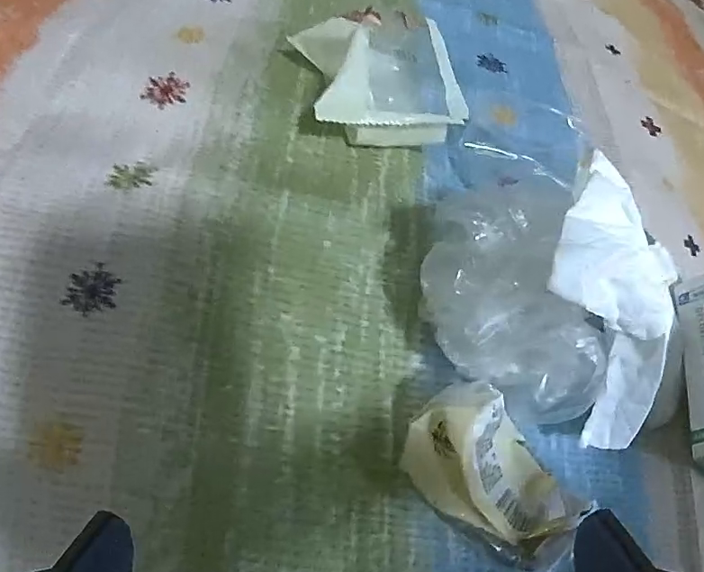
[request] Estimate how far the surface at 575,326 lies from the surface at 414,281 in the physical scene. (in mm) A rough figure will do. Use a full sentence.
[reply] The surface at 414,281 and the surface at 575,326 are 85 mm apart.
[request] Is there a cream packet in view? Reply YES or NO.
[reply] YES
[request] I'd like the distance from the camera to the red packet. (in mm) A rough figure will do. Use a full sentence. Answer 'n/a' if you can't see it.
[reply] n/a
